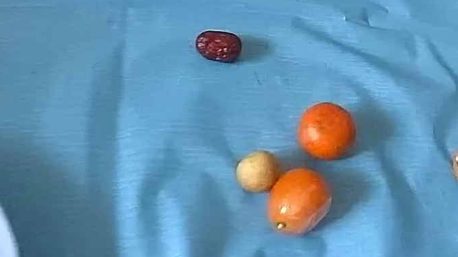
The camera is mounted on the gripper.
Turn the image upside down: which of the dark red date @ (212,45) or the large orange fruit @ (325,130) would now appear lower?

The dark red date

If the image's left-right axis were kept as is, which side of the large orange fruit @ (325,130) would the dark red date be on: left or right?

Left

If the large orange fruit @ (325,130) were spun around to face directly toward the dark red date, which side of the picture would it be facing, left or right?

Left

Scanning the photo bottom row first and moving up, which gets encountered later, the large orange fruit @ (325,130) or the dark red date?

The dark red date

